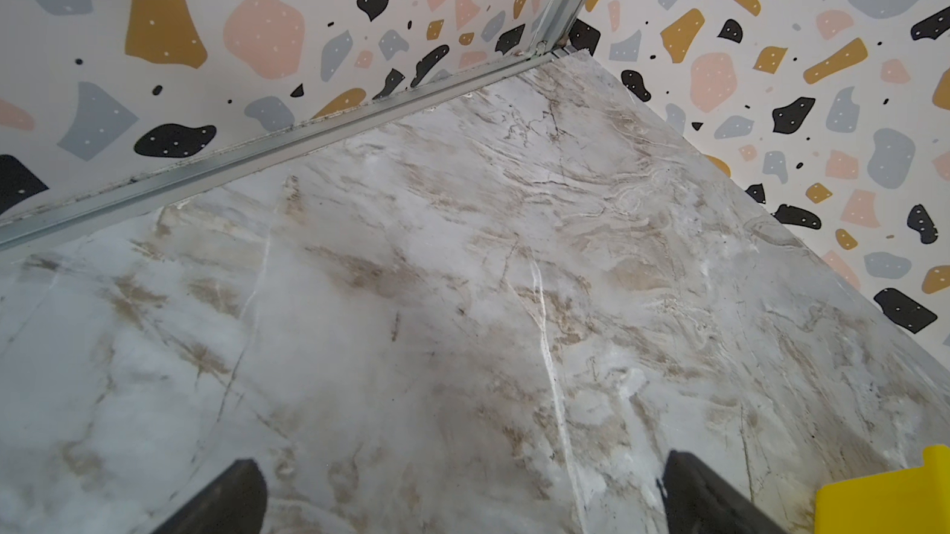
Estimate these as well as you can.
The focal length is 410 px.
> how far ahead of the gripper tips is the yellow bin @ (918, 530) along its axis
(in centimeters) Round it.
6cm
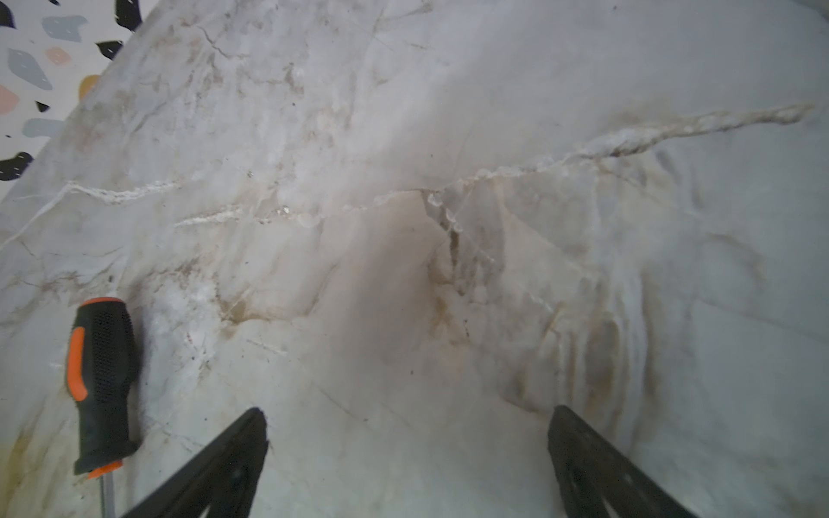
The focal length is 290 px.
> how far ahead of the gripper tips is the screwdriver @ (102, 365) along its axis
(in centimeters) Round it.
7cm
